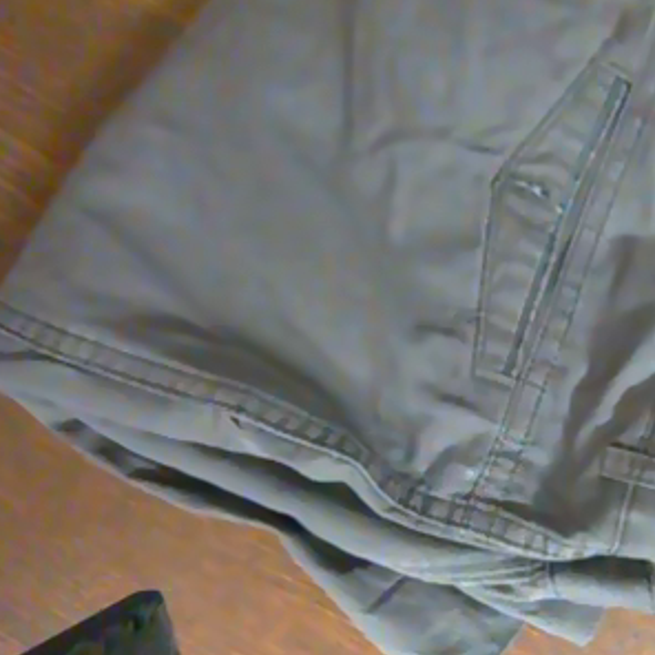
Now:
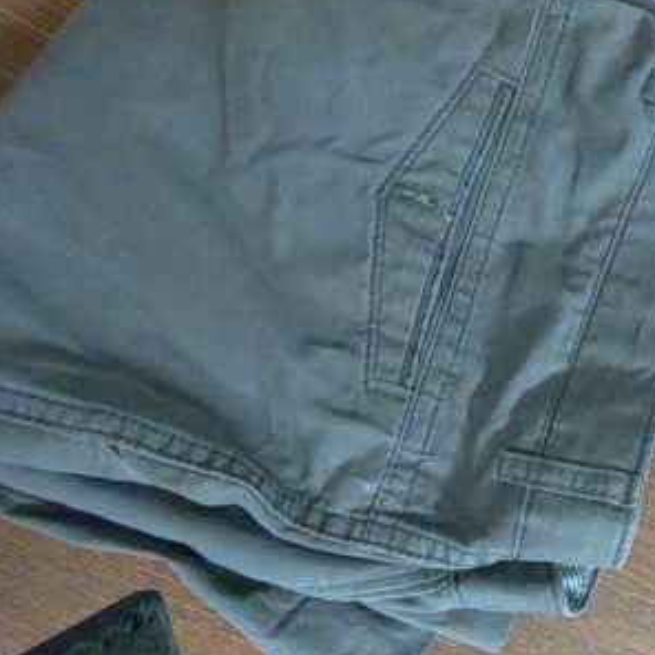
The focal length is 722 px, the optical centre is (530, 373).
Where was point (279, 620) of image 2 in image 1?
[377, 598]
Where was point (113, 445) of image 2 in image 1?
[235, 417]
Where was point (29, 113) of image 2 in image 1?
[168, 96]
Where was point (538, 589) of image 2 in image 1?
[634, 585]
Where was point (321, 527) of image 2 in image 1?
[423, 510]
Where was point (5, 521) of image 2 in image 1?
[125, 483]
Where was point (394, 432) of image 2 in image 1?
[498, 421]
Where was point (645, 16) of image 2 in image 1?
out of view
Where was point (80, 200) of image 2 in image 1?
[211, 180]
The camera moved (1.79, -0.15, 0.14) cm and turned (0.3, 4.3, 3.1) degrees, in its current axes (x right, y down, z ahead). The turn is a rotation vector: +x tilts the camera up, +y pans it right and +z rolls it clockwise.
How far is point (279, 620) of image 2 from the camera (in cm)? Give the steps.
Match in image 1: (377, 598)
Lens distortion: small
Corrected for the turn = (377, 598) rotated by (-0.3, -4.3, -3.1) degrees = (332, 616)
Disparity in x = 332 - 279 = 53 px
Pixels from centre = 332 - 530 = -198 px
Depth = (focal length · move right - pixels from centre · move ahead) / disparity = (722 · 1.79 - (-198) · 0.14) / 53 = (1292.38 - (-27.72)) / 53 = 1320.1 / 53 = 24.9 cm
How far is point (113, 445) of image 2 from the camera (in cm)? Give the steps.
Match in image 1: (235, 417)
Lens distortion: small
Corrected for the turn = (235, 417) rotated by (-0.3, -4.3, -3.1) degrees = (173, 440)
Disparity in x = 173 - 113 = 60 px
Pixels from centre = 173 - 530 = -357 px
Depth = (focal length · move right - pixels from centre · move ahead) / disparity = (722 · 1.79 - (-357) · 0.14) / 60 = (1292.38 - (-49.98)) / 60 = 1342.36 / 60 = 22.4 cm
